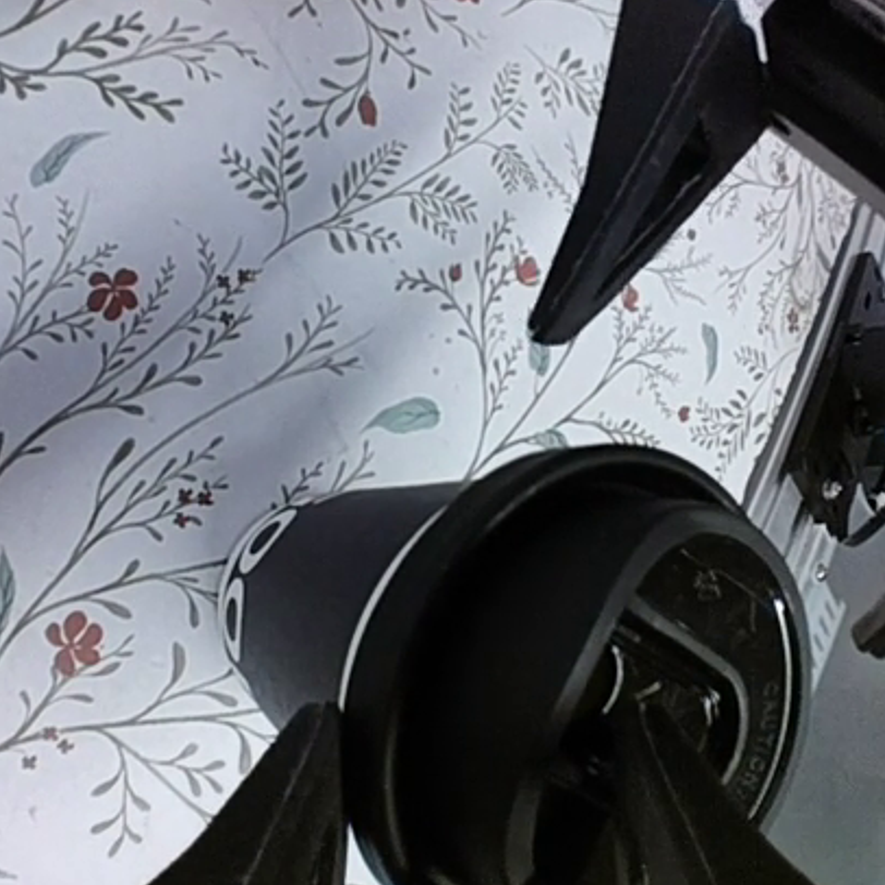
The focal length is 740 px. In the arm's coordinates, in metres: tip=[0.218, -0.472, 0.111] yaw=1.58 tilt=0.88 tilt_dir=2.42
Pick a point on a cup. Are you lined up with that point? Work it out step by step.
Cup: at (334, 602)
Spot straight below the gripper: (480, 738)
Gap right in the picture ≈ -0.005 m
Gap up in the picture ≈ 0.016 m
Picture right, in the arm's axes = (cos(yaw), sin(yaw)) = (cos(1.58), sin(1.58)) = (-0.009, 1.000)
Picture up, in the arm's axes = (-sin(yaw), cos(yaw)) = (-1.000, -0.009)
Move = gap right * picture right + gap up * picture up = -0.005 * (-0.009, 1.000) + 0.016 * (-1.000, -0.009) = (-0.016, -0.005) m
New position = tip + move = (0.218, -0.472) + (-0.016, -0.005) = (0.202, -0.477) m
Distance to move = sqrt((-0.016)^2 + (-0.005)^2) = 0.017 m
Lined up (within 0.02 m)? 0.017 < 0.02, so yes
